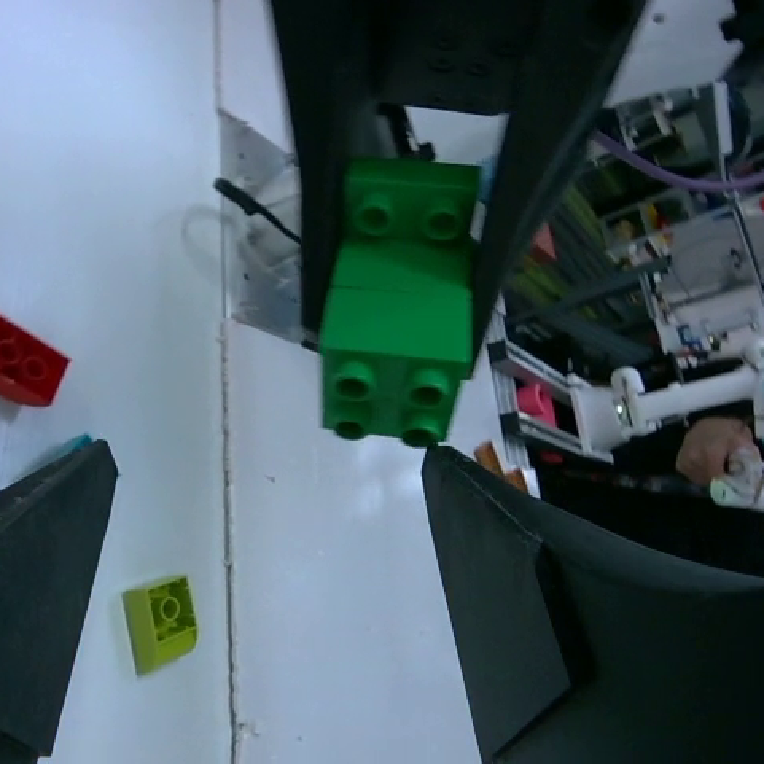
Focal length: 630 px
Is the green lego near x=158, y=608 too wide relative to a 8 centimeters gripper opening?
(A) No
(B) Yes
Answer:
A
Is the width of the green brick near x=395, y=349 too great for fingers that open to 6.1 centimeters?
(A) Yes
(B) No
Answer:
B
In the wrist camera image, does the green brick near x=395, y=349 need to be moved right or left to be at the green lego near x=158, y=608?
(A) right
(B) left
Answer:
B
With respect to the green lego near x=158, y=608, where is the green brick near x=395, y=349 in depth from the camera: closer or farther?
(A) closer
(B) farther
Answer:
A
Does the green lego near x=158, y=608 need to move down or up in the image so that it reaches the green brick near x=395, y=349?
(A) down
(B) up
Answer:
B
